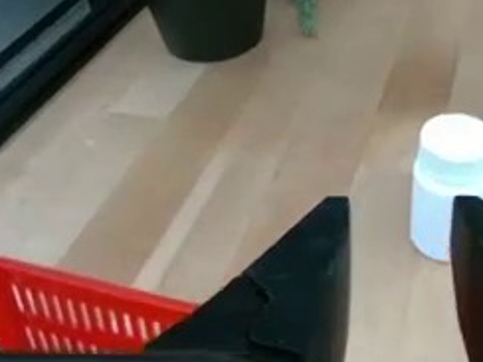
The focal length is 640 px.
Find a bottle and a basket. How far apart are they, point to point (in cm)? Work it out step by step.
Bottle: at (452, 171), depth: about 29.4 cm
Basket: at (12, 305), depth: about 27.7 cm
Gap across the image: about 20.2 cm
Depth gap = 29.4 - 27.7 = 1.7 cm
Distance = sqrt(gap across the image^2 + depth gap^2) = sqrt(20.2^2 + 1.7^2) = 20.3 cm
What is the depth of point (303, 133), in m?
0.42
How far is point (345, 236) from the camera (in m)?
0.09
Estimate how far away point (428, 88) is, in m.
0.46
